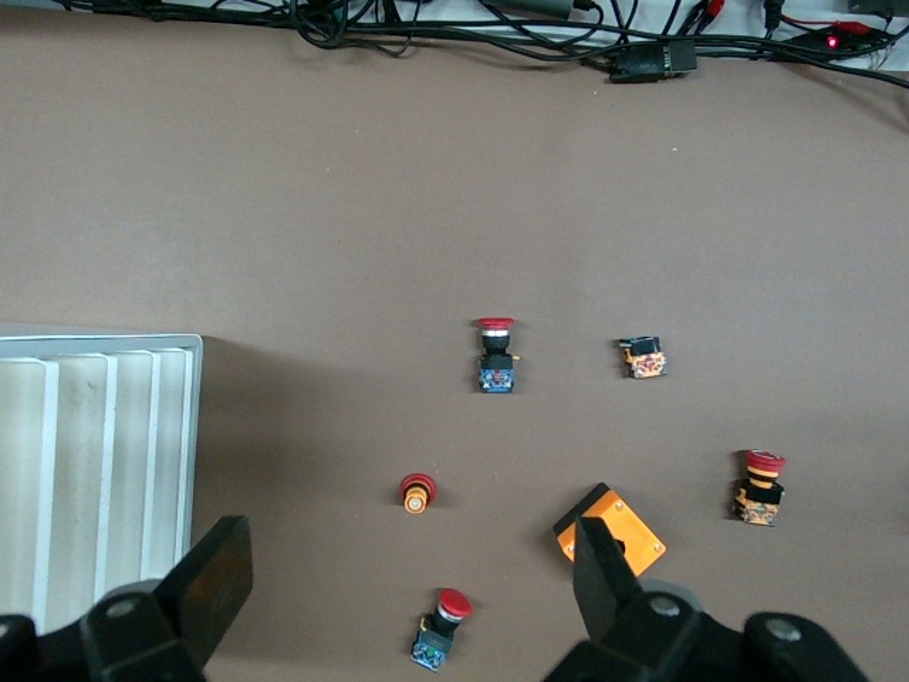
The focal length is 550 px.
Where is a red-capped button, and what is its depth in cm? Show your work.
Pixel: (456, 604)
Opposite edges: (441, 595), (470, 612)
Apparent size = sqrt((470 - 441)**2 + (612 - 595)**2) = 34 px
Physical size ~ 3.6 cm
Depth = focal length * physical size / apparent size = 550 * 3.6 / 34 = 58.2 cm
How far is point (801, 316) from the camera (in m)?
0.599
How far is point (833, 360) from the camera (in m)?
0.601
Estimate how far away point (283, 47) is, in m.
0.581
